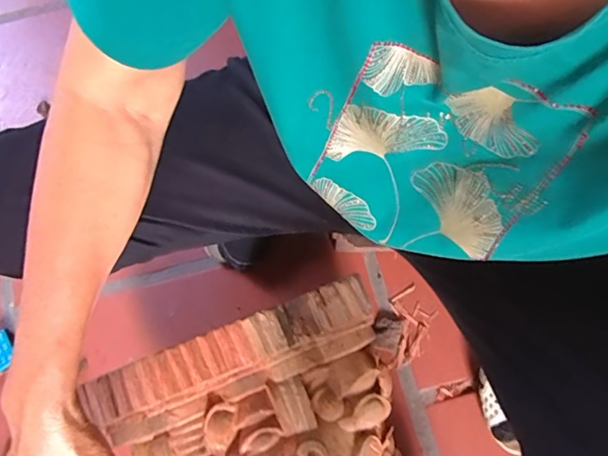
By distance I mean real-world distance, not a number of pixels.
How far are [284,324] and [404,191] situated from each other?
0.196m

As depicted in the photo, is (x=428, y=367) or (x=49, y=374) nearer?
(x=49, y=374)

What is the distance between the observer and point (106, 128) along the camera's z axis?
0.318 m

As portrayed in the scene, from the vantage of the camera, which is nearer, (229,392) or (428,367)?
(229,392)

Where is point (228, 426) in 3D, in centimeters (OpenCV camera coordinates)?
(-6.8, 18.0, 44.2)

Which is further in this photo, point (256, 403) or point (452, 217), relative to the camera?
point (256, 403)

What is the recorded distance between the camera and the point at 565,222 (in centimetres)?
24.3

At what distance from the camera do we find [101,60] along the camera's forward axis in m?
0.283

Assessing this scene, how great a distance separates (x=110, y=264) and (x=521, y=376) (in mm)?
352

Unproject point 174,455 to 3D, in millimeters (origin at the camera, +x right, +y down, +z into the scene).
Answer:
(-116, 205, 439)

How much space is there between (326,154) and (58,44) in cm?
71.0

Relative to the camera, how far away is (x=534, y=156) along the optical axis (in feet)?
0.844

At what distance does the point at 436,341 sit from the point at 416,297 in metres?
0.063

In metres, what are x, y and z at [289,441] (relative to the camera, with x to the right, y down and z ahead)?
(-0.013, 0.191, 0.437)

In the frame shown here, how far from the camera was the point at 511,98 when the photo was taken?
0.247m

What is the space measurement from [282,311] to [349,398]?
102mm

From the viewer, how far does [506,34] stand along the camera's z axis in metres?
0.216

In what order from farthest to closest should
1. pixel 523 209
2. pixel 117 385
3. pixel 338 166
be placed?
1. pixel 117 385
2. pixel 338 166
3. pixel 523 209

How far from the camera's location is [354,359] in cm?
47.3

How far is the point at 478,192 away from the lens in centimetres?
28.6

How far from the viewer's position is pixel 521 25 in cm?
21.0

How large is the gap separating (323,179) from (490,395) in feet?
1.348

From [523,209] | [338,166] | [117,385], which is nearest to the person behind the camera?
[523,209]
